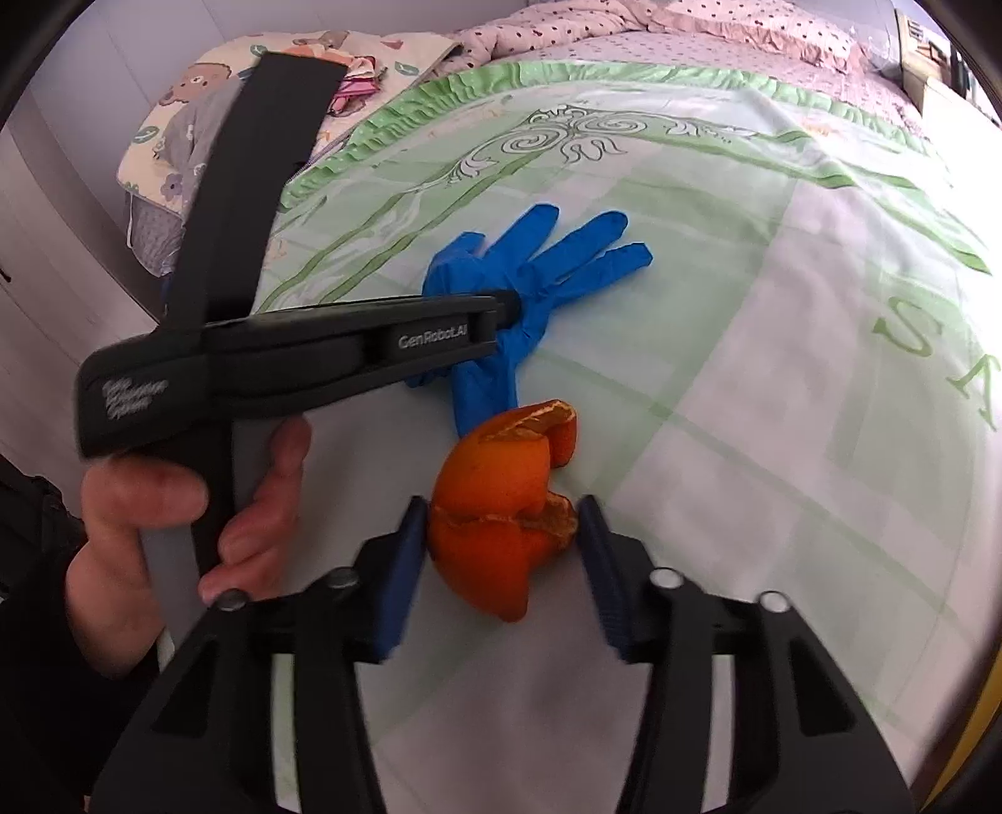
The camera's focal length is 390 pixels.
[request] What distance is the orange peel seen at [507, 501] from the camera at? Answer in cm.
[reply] The orange peel seen at [507, 501] sits about 9.9 cm away.
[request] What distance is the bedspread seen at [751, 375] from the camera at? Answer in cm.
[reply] The bedspread seen at [751, 375] sits about 13.1 cm away.
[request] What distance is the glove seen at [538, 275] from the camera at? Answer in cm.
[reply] The glove seen at [538, 275] sits about 18.0 cm away.
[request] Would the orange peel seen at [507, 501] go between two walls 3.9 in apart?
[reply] Yes
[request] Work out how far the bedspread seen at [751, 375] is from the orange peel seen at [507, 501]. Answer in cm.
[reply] Somewhere around 11.0 cm.
